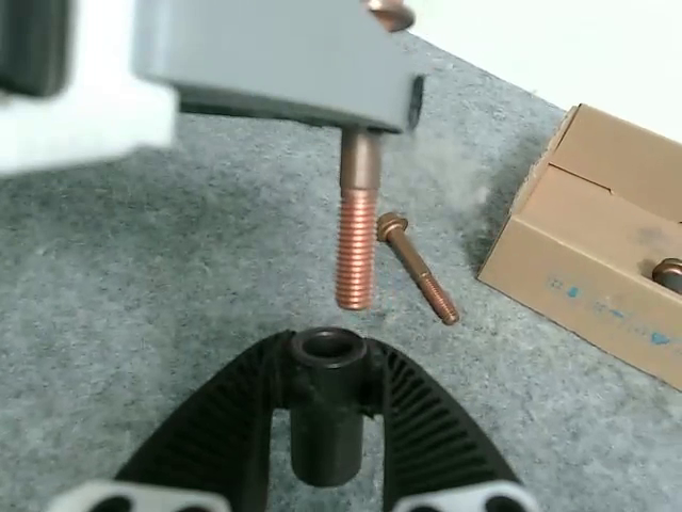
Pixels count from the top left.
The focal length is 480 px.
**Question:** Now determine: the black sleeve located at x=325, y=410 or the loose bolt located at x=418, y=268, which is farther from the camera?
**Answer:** the loose bolt

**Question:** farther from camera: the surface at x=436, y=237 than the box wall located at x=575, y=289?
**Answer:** yes

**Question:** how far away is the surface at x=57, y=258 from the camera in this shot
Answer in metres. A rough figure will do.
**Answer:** around 0.25 m

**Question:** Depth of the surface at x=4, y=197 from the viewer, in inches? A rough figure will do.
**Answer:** around 11 in

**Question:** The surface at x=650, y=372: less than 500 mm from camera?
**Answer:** yes

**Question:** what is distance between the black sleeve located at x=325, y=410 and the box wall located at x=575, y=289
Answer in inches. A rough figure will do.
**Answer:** around 7 in

